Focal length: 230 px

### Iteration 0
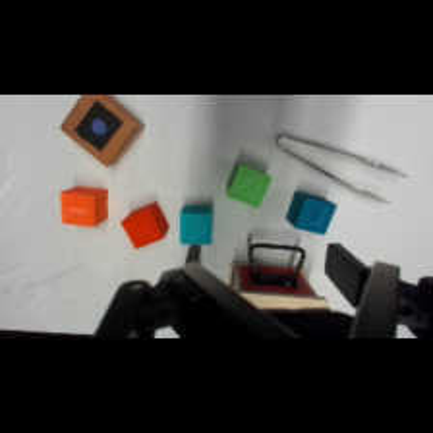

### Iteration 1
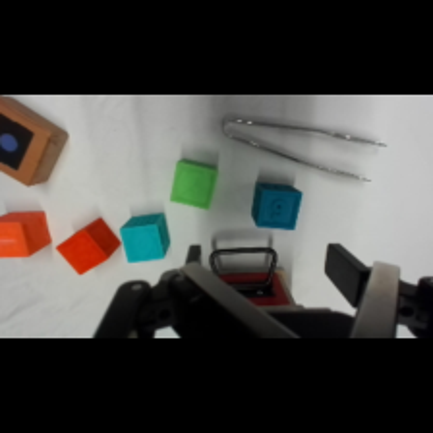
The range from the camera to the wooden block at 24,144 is thirty-one centimetres.
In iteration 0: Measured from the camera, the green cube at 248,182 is thirty-eight centimetres away.
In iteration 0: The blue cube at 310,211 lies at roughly thirty-nine centimetres from the camera.
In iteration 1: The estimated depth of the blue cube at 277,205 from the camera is thirty-three centimetres.
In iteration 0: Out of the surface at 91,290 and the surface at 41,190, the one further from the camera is the surface at 91,290.
